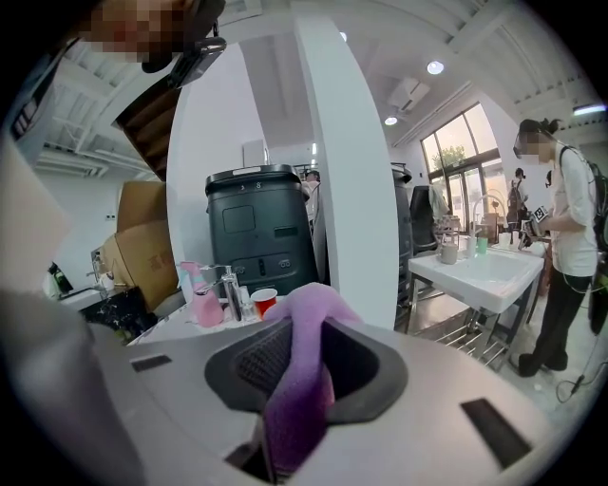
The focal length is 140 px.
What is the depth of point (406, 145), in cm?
438.5
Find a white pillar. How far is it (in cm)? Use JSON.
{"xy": [347, 171], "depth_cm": 37.9}
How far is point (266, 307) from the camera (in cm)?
35.6
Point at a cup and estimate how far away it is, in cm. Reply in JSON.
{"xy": [264, 300], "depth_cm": 35.5}
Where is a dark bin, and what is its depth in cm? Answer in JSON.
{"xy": [262, 228], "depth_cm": 66.6}
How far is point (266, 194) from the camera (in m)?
0.652
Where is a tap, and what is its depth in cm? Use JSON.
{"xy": [228, 284], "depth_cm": 35.2}
